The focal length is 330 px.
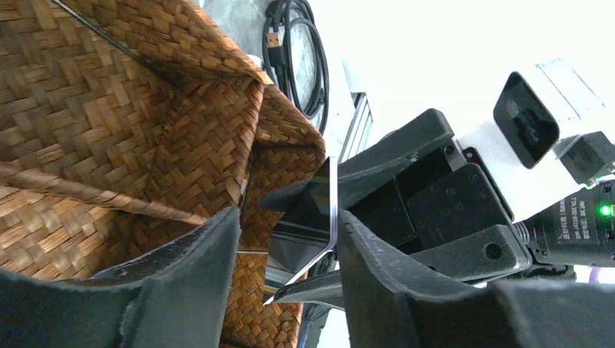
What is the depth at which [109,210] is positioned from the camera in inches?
7.70

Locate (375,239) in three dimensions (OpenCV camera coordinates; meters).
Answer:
(0.022, 0.021, 0.107)

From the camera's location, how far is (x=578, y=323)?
3.2cm

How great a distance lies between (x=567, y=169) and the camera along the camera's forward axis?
164 millimetres

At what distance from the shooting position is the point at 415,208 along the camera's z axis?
0.661 feet

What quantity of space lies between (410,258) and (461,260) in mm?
93

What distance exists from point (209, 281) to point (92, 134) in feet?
0.454

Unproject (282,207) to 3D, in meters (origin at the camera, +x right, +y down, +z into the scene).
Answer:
(-0.015, 0.020, 0.200)

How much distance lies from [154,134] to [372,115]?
0.543m

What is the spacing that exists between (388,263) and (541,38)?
54.1cm

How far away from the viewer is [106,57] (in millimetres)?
190

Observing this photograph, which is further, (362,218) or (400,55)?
(400,55)

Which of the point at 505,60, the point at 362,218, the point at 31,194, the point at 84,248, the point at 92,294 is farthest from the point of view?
the point at 505,60

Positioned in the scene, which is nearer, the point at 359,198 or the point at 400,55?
the point at 359,198

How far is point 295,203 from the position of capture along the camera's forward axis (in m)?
0.189

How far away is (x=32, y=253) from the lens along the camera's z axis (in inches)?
6.32

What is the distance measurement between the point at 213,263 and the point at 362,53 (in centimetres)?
54.6

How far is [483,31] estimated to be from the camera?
488 mm

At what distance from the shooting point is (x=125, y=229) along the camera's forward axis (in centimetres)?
20.6

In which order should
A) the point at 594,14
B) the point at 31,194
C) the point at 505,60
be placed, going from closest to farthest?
the point at 31,194 → the point at 594,14 → the point at 505,60

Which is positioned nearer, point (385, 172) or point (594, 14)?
point (385, 172)

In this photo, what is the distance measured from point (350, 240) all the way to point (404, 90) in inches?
22.28

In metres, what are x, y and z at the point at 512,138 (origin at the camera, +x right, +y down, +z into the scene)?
(0.113, -0.020, 0.183)
